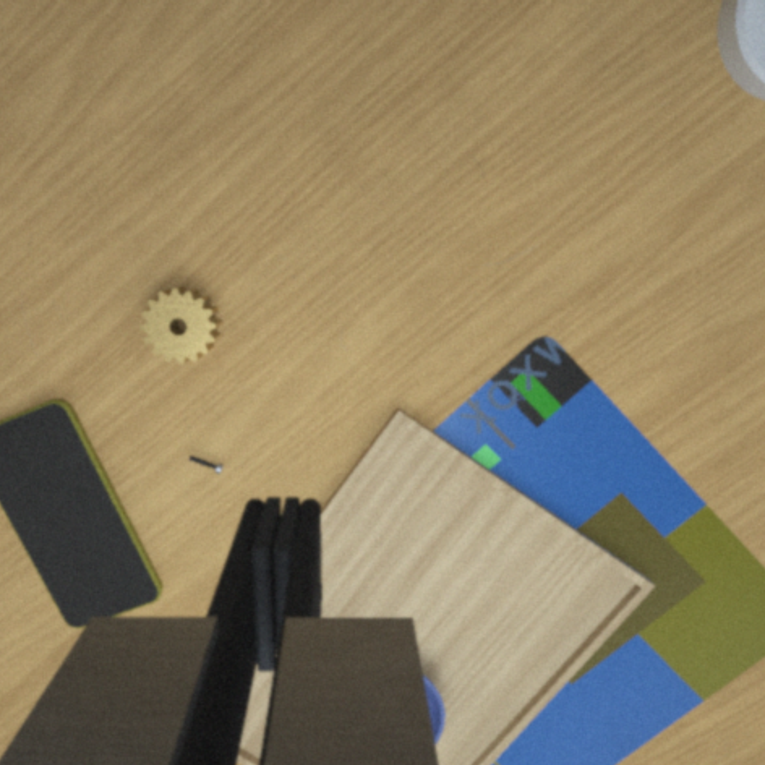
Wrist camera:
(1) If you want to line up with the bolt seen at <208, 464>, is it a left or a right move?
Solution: Left
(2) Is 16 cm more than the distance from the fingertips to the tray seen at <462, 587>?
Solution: Nope
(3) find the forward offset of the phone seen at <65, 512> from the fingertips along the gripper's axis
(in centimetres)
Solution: 29.4 cm
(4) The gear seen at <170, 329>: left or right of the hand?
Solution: Left
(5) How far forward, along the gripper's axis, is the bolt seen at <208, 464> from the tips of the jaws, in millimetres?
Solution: 297 mm
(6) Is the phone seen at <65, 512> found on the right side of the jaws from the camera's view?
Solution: Nope
